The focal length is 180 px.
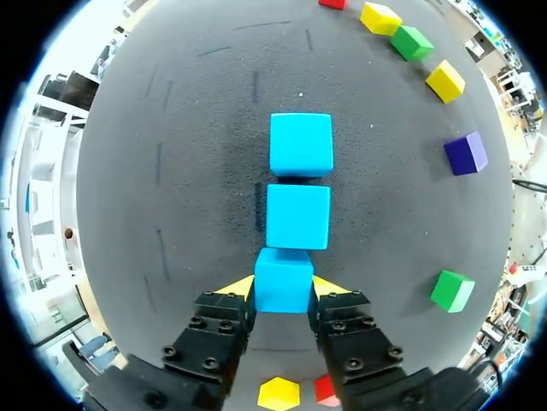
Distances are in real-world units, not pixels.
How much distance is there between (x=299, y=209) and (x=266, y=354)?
0.443ft

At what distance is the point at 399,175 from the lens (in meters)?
0.106

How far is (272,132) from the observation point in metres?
0.081

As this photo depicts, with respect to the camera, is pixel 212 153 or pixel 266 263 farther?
pixel 212 153

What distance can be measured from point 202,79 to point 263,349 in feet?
0.781

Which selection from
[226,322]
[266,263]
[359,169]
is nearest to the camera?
[226,322]

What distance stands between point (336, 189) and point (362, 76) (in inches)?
3.86

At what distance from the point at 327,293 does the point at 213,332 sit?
2.21 inches

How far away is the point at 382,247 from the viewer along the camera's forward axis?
0.359 feet

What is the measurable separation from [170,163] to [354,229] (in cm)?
14.3

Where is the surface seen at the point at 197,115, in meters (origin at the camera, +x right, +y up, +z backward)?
(-0.065, 0.073, -0.115)

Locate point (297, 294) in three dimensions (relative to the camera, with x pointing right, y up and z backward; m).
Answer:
(0.008, -0.044, -0.086)

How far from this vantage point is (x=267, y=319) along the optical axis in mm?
118

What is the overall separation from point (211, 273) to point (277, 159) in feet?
0.307

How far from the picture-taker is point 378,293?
0.364ft

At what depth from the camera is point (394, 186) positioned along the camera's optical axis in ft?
0.351

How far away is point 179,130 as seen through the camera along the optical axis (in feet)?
0.382

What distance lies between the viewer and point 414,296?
0.356ft

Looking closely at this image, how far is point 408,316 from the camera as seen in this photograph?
4.31 inches

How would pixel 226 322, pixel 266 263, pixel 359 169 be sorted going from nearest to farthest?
pixel 226 322 → pixel 266 263 → pixel 359 169

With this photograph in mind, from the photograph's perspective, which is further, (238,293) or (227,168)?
(227,168)

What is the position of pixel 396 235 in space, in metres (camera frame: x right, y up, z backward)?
(0.081, -0.018, -0.108)

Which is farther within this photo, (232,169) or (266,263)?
(232,169)
